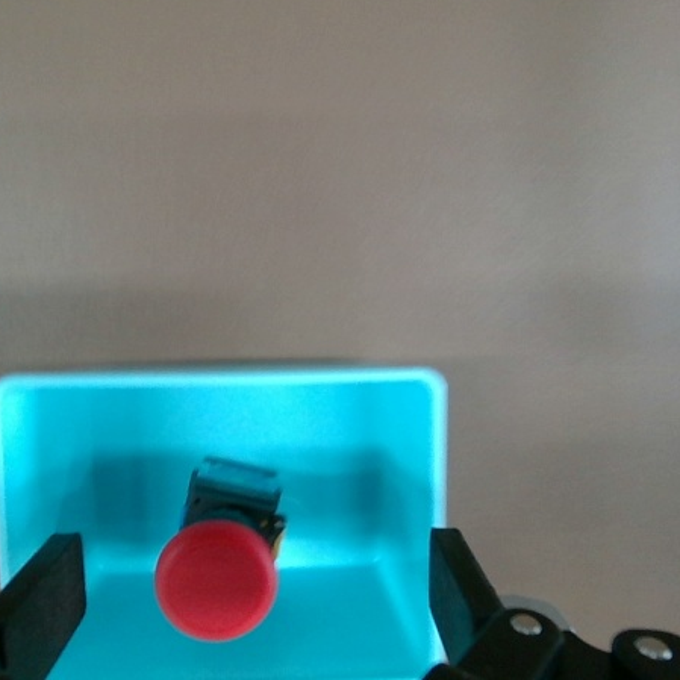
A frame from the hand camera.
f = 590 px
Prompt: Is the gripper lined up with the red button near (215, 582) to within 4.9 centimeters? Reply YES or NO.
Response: YES.

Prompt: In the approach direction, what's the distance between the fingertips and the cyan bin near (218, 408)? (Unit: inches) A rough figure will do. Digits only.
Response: 4

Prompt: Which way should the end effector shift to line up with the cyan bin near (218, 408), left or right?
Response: left

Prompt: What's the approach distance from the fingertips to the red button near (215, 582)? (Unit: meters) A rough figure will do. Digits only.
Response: 0.01

